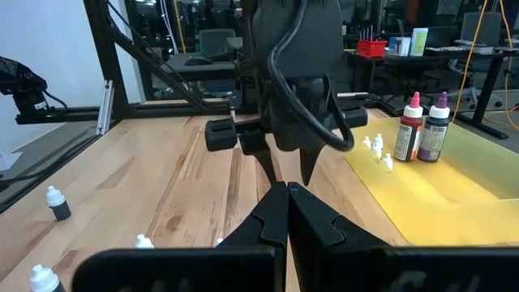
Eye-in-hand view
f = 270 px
**Question:** If the robot moves its gripper to the right, does the gripper move away from the yellow tray at (442, 213)?
(a) No
(b) Yes
**Answer:** a

**Question:** If the goal is to move the gripper away from the black-labelled bottle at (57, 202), is the correct sideways direction left or right?
(a) left
(b) right
**Answer:** b

**Question:** The gripper should steer clear of the black-labelled bottle. Does that mean moving down or up in the image?
(a) down
(b) up
**Answer:** b

